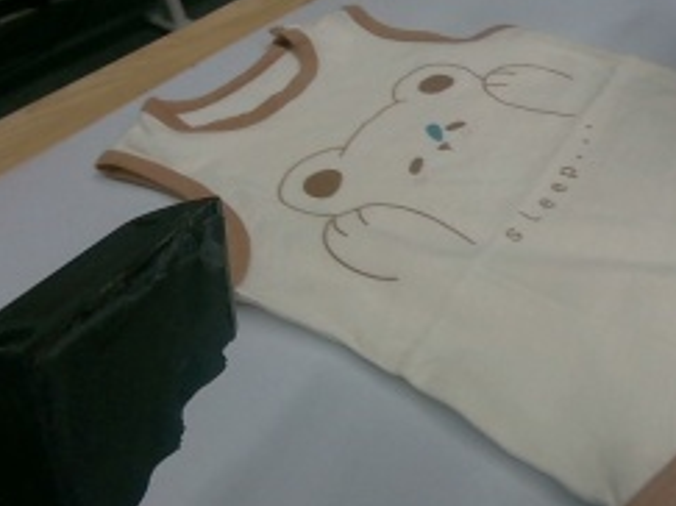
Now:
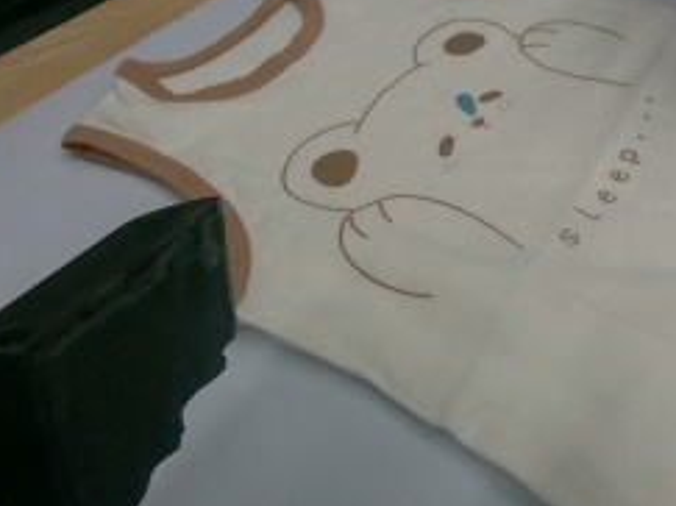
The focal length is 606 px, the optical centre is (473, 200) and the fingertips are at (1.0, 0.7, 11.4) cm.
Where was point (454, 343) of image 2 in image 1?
[413, 314]
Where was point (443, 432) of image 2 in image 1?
[400, 378]
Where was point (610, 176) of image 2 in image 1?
[551, 187]
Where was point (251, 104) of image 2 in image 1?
[254, 133]
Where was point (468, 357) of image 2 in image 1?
[424, 325]
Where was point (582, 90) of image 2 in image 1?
[533, 120]
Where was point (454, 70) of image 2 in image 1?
[426, 106]
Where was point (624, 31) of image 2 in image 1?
[572, 73]
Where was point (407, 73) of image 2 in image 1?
[386, 108]
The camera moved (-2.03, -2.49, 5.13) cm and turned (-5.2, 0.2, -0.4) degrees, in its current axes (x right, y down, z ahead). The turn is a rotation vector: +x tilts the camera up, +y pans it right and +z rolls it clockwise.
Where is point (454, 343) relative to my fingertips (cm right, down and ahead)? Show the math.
In image 1: (413, 314)
Lens distortion: small
Corrected for the turn = (413, 314) rotated by (5.2, -0.2, 0.4) degrees = (411, 257)
Shift in y = 257 - 343 = -86 px
Pixels from centre = 257 - 200 = 57 px
Depth = (focal length · move down - pixels from centre · move ahead) / shift = (606 · (-2.49) - 57 · 5.13) / (-86) = (-1508.94 - 292.41) / (-86) = -1801.35 / (-86) = 20.9 cm
Right of the camera = (x - centre x) · depth / focal length = (454 - 473) · 20.9 / 606 = -0.7 cm
Down from the camera = (y - centre y) · depth / focal length = (343 - 200) · 20.9 / 606 = 4.9 cm
From the fingertips = (right, down, depth) - fingertips = (-0.7, 4.9, 20.9) - (1.0, 0.7, 11.4) = (-1.7, 4.2, 9.5) cm
Between the fingers? no
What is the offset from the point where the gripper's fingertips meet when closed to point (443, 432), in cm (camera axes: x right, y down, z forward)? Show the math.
In image 1: (400, 378)
Lens distortion: small
Corrected for the turn = (400, 378) rotated by (5.2, -0.2, 0.4) degrees = (398, 319)
Shift in y = 319 - 432 = -113 px
Pixels from centre = 319 - 200 = 119 px
Depth = (focal length · move down - pixels from centre · move ahead) / shift = (606 · (-2.49) - 119 · 5.13) / (-113) = (-1508.94 - 610.47) / (-113) = -2119.41 / (-113) = 18.8 cm
Right of the camera = (x - centre x) · depth / focal length = (443 - 473) · 18.8 / 606 = -0.9 cm
Down from the camera = (y - centre y) · depth / focal length = (432 - 200) · 18.8 / 606 = 7.2 cm
From the fingertips = (right, down, depth) - fingertips = (-0.9, 7.2, 18.8) - (1.0, 0.7, 11.4) = (-1.9, 6.5, 7.4) cm
Between the fingers? no
